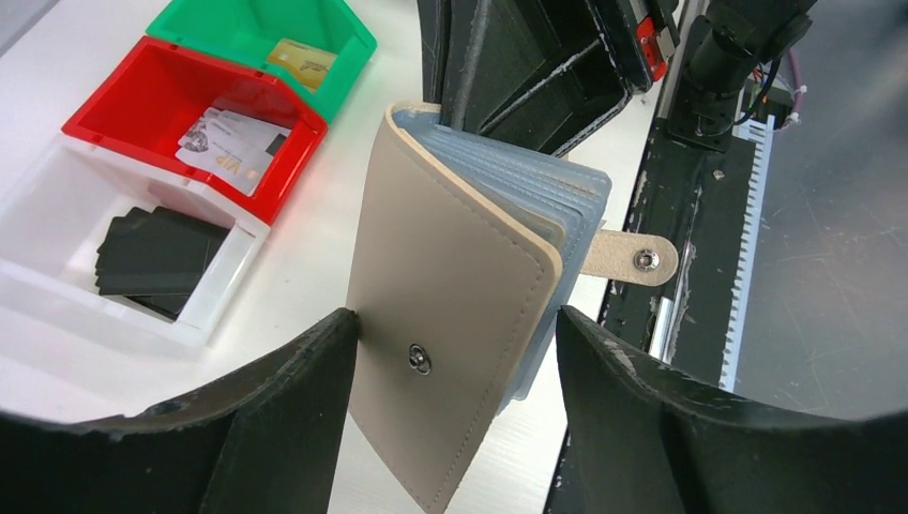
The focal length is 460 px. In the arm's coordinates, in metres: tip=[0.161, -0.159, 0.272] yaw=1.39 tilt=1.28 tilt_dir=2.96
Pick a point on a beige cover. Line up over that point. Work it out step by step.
Beige cover: pixel (455, 275)
Going straight down, the gripper lands at: (455, 316)
Error right in the picture ~ 0.000 m
Error up in the picture ~ 0.000 m
Picture right, in the arm's axes = (cos(yaw), sin(yaw)) = (cos(1.39), sin(1.39)) = (0.180, 0.984)
Picture up, in the arm's axes = (-sin(yaw), cos(yaw)) = (-0.984, 0.180)
Move = error right * picture right + error up * picture up = 0.000 * (0.180, 0.984) + 0.000 * (-0.984, 0.180) = (0.000, 0.000) m
New position = tip + move = (0.161, -0.159) + (0.000, 0.000) = (0.161, -0.159) m
Distance to move = sqrt(0.000**2 + 0.000**2) = 0.000 m
Lined up before the move (within 0.02 m)? 0.000 < 0.02, so yes
